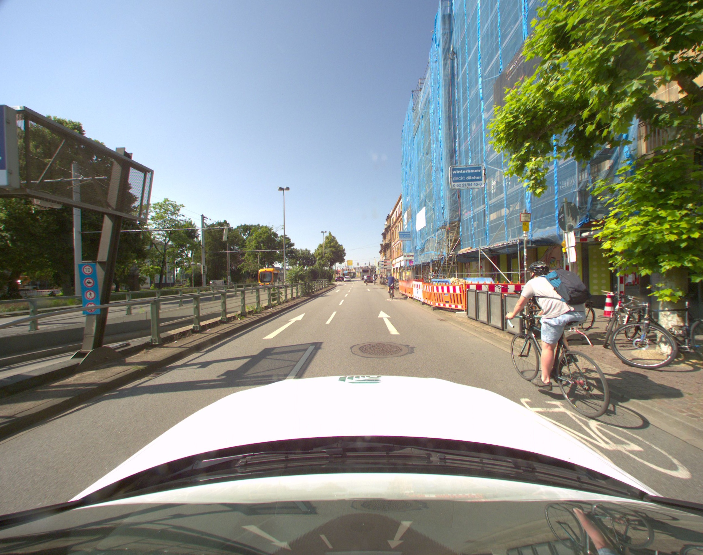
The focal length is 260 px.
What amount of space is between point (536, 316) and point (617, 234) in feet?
7.32

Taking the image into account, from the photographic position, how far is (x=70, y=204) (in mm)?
4428

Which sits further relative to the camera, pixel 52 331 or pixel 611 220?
pixel 52 331

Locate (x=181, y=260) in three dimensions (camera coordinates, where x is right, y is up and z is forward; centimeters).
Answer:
(-3815, 344, 5737)

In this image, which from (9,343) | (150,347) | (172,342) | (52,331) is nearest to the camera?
(150,347)

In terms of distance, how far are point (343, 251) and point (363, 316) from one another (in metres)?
63.3

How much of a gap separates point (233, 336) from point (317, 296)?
1539 cm

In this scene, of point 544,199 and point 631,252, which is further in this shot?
point 544,199

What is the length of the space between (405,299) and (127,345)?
593 inches

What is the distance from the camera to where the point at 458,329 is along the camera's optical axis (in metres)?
7.47

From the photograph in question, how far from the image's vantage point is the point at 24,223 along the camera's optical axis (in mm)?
18676

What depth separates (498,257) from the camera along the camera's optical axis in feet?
51.1

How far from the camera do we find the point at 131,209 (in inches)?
213

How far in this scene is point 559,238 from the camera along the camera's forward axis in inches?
302

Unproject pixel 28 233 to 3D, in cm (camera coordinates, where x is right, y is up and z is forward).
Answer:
(-2351, 303, 1883)

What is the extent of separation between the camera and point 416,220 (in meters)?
27.2

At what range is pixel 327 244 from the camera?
71959 millimetres

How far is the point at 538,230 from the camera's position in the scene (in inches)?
354

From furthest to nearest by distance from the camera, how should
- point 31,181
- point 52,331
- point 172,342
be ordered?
point 52,331, point 172,342, point 31,181

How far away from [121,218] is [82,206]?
76 cm

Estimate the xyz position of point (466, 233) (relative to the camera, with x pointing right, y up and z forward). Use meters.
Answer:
(6.27, 2.41, 15.02)

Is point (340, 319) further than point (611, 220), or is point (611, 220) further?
point (340, 319)

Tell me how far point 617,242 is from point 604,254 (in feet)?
1.74
